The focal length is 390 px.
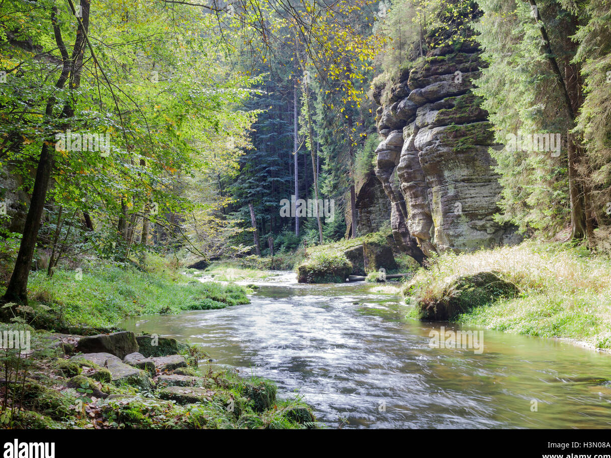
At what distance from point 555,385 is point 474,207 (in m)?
13.3

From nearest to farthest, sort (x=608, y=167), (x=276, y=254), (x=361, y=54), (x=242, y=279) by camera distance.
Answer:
1. (x=361, y=54)
2. (x=608, y=167)
3. (x=242, y=279)
4. (x=276, y=254)

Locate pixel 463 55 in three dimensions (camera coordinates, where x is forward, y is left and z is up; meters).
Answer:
(20.59, -8.41, 9.23)

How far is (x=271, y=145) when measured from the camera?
51249 mm

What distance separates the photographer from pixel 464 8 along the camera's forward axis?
69.4 ft

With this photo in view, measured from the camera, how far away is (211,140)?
21757mm

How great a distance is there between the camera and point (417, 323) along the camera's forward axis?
1212 cm

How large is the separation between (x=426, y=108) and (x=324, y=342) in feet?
52.7

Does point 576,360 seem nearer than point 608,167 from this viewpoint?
Yes

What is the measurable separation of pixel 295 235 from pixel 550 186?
33321 millimetres

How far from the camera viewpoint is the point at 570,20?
1291 centimetres

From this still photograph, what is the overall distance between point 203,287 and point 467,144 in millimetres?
14812

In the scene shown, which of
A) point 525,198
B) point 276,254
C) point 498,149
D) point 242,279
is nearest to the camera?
point 525,198

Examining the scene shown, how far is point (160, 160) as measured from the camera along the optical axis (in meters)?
9.24

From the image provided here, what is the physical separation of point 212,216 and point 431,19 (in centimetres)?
1763

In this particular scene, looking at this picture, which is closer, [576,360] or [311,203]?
[576,360]

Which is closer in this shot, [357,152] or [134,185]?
[134,185]

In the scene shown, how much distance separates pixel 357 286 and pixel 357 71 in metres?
19.7

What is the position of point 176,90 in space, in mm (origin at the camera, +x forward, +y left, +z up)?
(8611, 2857, 3080)

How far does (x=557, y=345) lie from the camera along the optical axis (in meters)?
8.87

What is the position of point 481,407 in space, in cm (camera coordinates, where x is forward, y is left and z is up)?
(549, -252, -256)

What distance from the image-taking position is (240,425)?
4.22 meters

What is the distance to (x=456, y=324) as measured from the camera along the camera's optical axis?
467 inches
